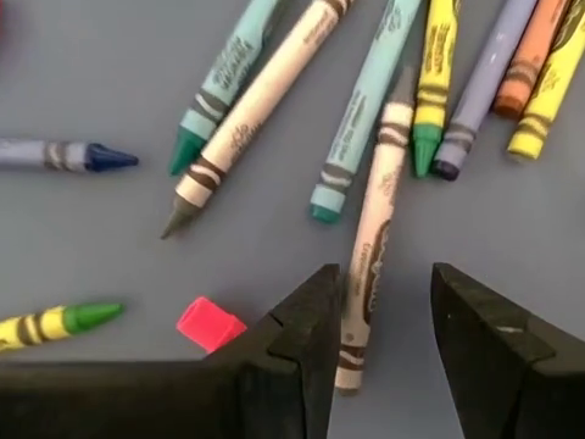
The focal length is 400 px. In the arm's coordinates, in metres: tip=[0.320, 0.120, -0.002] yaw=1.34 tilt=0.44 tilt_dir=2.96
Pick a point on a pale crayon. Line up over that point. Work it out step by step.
Pale crayon: at (371, 264)
Where the gripper would land: (388, 283)
Offset right in the picture ≈ -0.004 m
Offset up in the picture ≈ 0.005 m
Picture right, in the arm's axes = (cos(yaw), sin(yaw)) = (cos(1.34), sin(1.34)) = (0.229, 0.973)
Picture up, in the arm's axes = (-sin(yaw), cos(yaw)) = (-0.973, 0.229)
Move = offset right × picture right + offset up × picture up = -0.004 × (0.229, 0.973) + 0.005 × (-0.973, 0.229) = (-0.006, -0.003) m
Goal = tip + move = (0.320, 0.120) + (-0.006, -0.003) = (0.314, 0.117) m
Distance to move = √((-0.006)² + (-0.003)²) = 0.007 m
Lined up already (within 0.02 m)? 0.007 < 0.02, so yes
